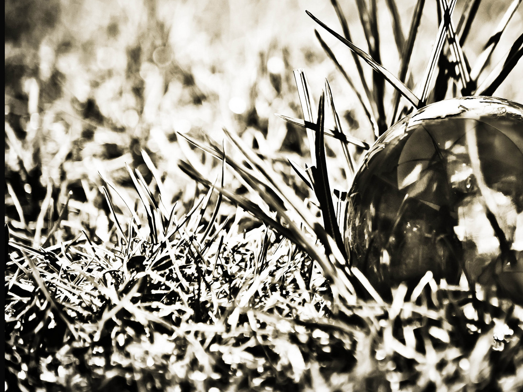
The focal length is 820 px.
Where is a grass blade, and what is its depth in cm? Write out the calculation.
Location: (325, 185)
Edge pixels: (322, 94), (332, 254)
Size in the image = √((332 − 322)² + (254 − 94)²) = 160 px
Physical size ≈ 4.1 cm
Depth = focal length × physical size ÷ size in the image = 820 × 4.1 ÷ 160 = 21.0 cm
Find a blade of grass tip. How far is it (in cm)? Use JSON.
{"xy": [414, 25], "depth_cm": 25.0}
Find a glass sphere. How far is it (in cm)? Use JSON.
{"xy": [482, 207], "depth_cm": 19.4}
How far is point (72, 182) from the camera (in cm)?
31.9
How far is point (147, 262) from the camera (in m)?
0.24
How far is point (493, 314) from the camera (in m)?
0.20
